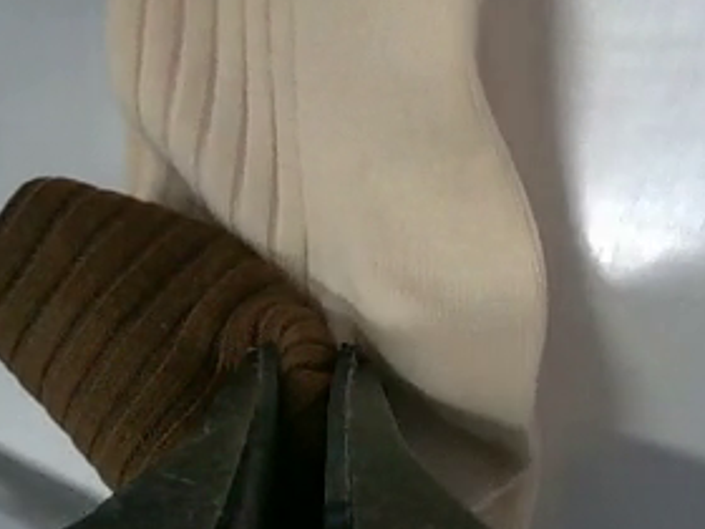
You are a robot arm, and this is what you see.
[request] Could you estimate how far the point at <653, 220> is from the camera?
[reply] The point at <653, 220> sits about 4.9 inches away.
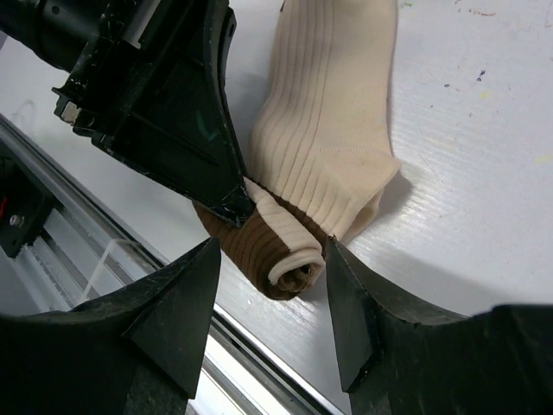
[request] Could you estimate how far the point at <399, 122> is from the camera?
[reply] The point at <399, 122> sits about 7.3 inches away.
